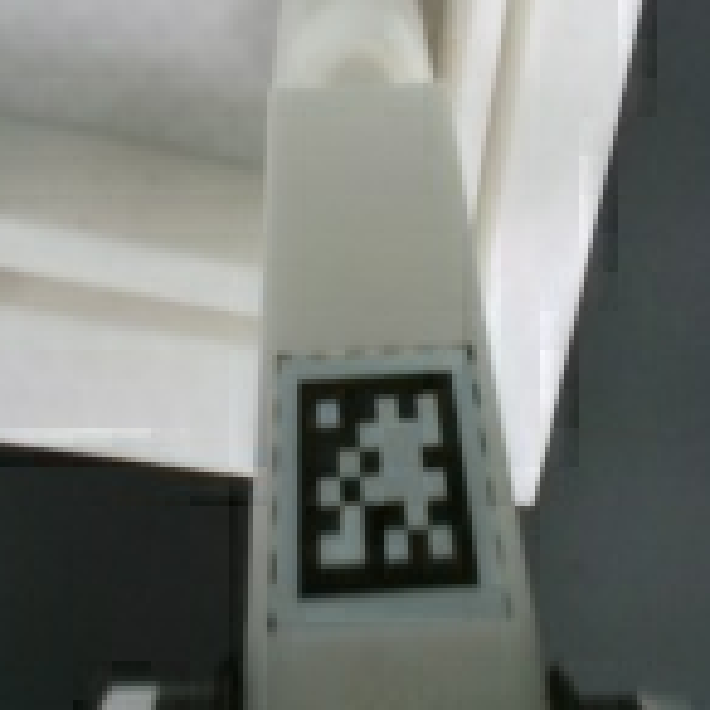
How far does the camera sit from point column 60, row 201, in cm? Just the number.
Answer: 16.4
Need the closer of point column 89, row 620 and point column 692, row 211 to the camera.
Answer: point column 692, row 211
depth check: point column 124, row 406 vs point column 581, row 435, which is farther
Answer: point column 581, row 435
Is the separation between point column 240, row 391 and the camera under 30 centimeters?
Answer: Yes
